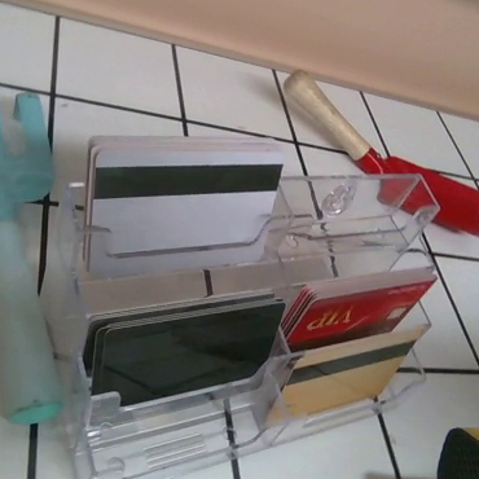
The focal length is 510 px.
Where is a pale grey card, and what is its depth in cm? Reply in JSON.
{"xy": [181, 202], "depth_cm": 21.0}
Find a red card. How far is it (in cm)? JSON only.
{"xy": [363, 308], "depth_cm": 25.9}
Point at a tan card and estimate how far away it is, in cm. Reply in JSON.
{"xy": [343, 372], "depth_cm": 26.6}
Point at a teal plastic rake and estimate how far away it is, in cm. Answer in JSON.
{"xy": [14, 276], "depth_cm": 25.5}
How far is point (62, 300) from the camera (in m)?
0.276
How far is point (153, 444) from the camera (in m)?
0.248
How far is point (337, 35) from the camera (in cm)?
49.5
